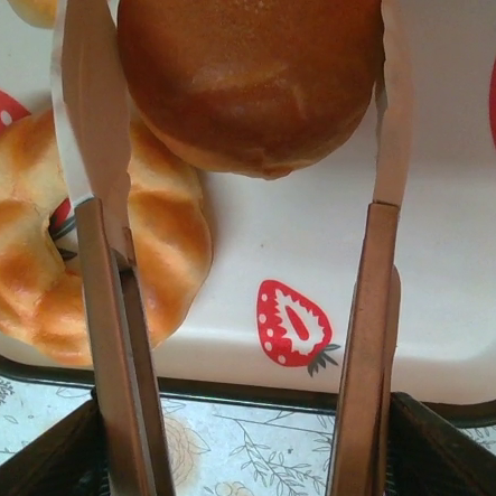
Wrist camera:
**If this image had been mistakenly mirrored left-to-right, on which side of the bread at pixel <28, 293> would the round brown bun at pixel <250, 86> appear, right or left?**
left

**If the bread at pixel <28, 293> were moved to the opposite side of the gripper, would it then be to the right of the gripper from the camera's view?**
yes

